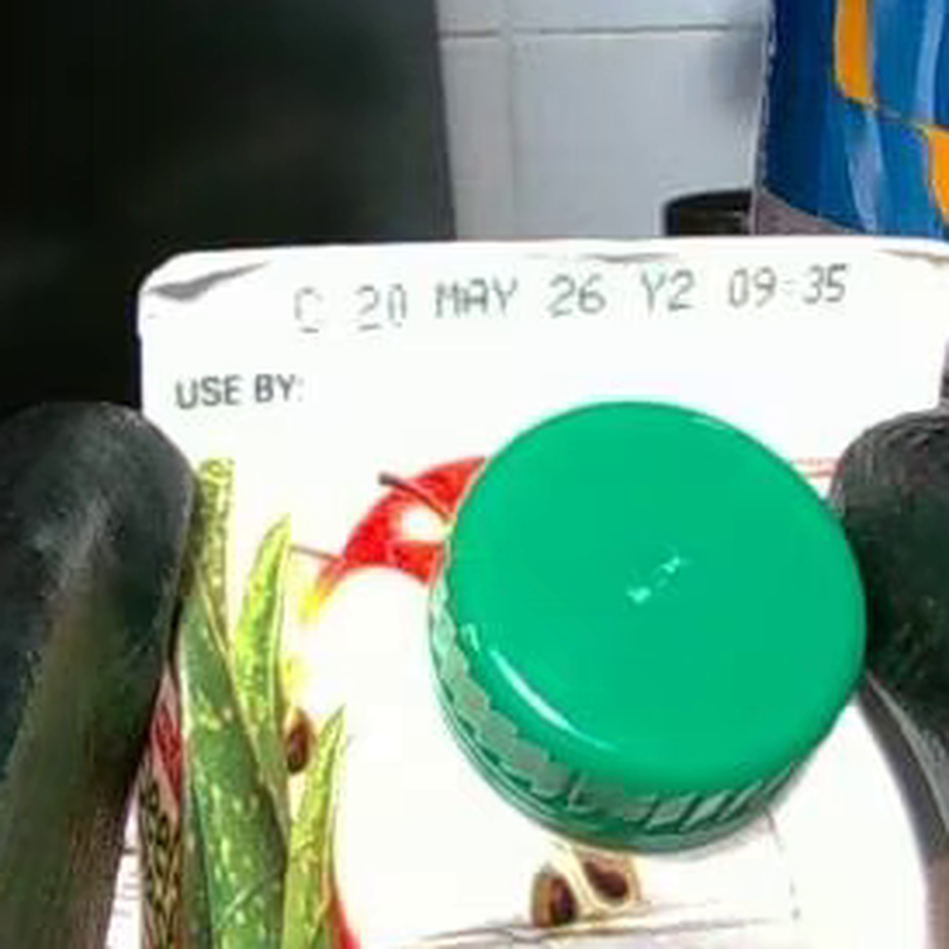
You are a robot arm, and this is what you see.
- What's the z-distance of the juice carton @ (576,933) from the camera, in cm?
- 9.1 centimeters
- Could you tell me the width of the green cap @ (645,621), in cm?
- 2.7 centimeters
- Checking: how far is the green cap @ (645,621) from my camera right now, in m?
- 0.089 meters
